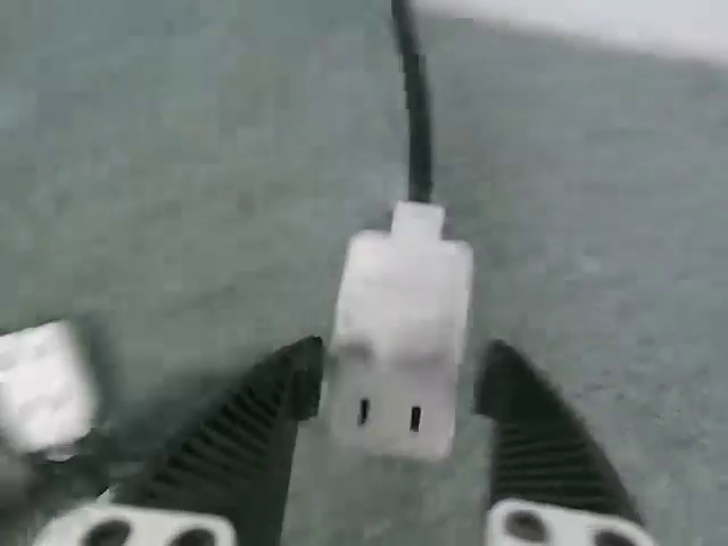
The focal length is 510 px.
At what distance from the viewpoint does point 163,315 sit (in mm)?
247

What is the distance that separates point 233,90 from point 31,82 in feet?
0.33

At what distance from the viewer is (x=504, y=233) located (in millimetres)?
318

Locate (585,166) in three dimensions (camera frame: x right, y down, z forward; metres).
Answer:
(0.145, -0.074, 0.353)

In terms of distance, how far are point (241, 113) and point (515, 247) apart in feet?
0.59

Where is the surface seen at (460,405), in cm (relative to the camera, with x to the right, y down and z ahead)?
(4.7, 7.2, 28.2)

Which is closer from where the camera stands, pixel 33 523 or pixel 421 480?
pixel 33 523

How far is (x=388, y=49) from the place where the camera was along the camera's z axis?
329 millimetres

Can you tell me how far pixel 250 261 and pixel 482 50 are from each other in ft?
0.72

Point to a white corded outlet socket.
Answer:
(399, 330)

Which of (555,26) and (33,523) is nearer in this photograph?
(33,523)

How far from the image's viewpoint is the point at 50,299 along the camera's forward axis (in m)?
0.23

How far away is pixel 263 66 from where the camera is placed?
299 millimetres

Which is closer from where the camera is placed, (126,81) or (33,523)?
(33,523)

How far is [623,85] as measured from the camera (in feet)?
1.26

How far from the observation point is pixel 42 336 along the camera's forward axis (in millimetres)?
224

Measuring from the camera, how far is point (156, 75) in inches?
10.96

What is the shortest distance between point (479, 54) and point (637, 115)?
133mm
